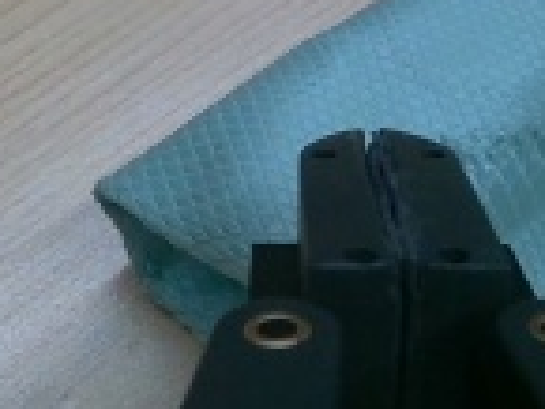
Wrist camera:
Which is nearest the camera out of the spot at pixel (x=479, y=264) and the spot at pixel (x=28, y=275)?
the spot at pixel (x=479, y=264)
Compare the depth of the spot at pixel (x=80, y=181) and the spot at pixel (x=539, y=407); which is closer to the camera?
the spot at pixel (x=539, y=407)
how far away is the spot at pixel (x=28, y=275) from the spot at pixel (x=186, y=377)
3.5 cm
Distance of the spot at pixel (x=186, y=377) from the lens?
14.7 cm
At what distance from the camera does the spot at pixel (x=238, y=174) appear?
10.8 cm
Tell me the distance from the camera to the spot at pixel (x=475, y=283).
7.5 cm
Estimate the true distance between the spot at pixel (x=238, y=174) and the spot at pixel (x=80, y=181).
6.5 cm
